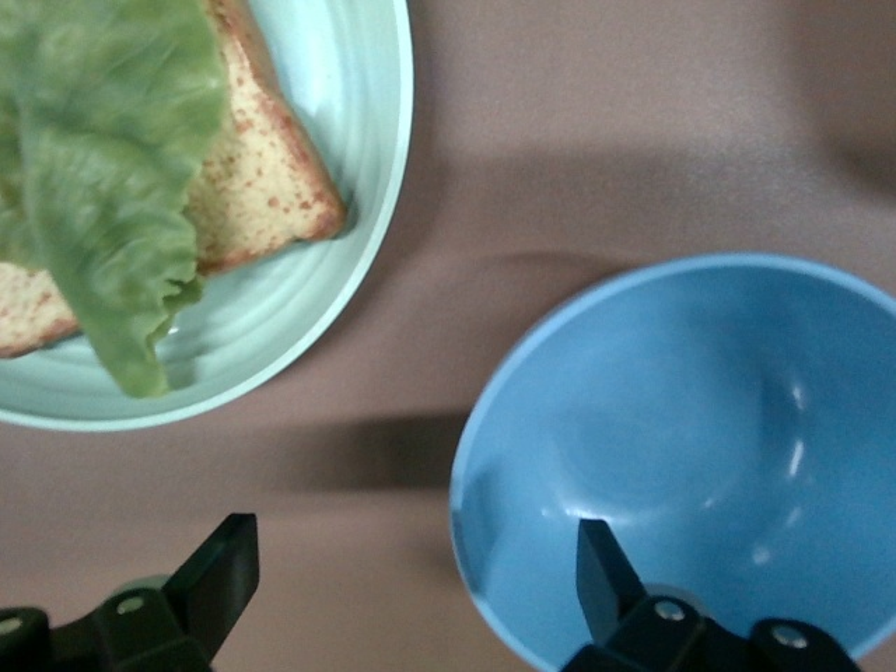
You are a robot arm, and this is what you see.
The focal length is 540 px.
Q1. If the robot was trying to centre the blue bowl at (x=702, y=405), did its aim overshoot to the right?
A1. No.

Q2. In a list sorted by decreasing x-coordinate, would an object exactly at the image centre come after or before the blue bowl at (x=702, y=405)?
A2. After.

